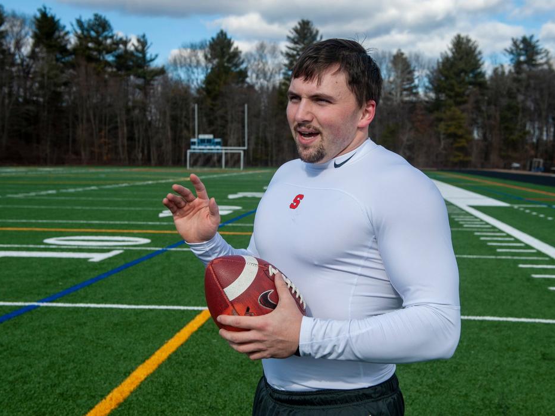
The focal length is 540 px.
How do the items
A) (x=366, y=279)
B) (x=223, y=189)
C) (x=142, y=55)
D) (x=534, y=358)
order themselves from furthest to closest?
(x=142, y=55), (x=223, y=189), (x=534, y=358), (x=366, y=279)

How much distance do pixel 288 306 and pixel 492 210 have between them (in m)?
12.5

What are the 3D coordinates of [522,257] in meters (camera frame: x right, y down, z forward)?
(3.26, 0.65, 7.22)

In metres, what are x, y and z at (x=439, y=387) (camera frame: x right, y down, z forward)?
(0.99, 1.10, 3.32)

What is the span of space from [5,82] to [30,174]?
2621cm

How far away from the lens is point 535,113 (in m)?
58.4

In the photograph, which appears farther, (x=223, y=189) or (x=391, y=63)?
(x=391, y=63)

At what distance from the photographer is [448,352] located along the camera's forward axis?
1.36 metres

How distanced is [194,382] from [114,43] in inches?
2352

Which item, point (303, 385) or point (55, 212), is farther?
point (55, 212)

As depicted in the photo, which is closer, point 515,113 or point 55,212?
point 55,212

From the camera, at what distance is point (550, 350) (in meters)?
3.88

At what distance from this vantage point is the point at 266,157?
60.4 meters

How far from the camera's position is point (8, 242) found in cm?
798

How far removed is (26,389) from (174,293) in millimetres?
2186

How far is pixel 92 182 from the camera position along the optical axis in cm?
2147

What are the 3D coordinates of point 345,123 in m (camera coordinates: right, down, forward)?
(0.20, -0.25, 1.59)

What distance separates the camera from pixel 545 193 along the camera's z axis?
1908 cm

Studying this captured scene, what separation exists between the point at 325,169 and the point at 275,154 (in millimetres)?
60113

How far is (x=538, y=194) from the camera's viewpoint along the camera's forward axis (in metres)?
18.5

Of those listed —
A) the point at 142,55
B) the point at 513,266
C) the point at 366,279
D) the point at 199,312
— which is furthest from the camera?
the point at 142,55

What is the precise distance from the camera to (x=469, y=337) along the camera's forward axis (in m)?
4.14

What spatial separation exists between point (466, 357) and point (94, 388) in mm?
2454
